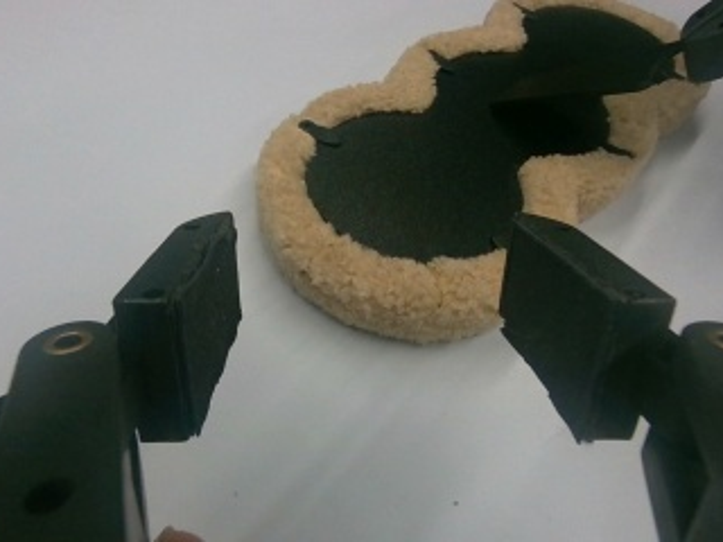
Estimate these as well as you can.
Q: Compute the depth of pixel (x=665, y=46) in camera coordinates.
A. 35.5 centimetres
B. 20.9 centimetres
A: B.
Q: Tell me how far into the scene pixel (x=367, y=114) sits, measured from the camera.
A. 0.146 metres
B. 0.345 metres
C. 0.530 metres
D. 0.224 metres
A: D.
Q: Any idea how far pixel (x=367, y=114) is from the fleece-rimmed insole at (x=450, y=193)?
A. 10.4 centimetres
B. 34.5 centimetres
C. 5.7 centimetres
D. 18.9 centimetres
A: C.
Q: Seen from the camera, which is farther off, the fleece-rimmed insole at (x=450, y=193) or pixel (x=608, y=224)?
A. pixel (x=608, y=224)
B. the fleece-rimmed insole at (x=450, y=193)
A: A.
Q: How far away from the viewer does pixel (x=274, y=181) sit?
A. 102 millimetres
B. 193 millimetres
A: B.
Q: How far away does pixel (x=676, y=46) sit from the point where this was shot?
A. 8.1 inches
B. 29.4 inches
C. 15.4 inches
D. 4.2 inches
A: A.
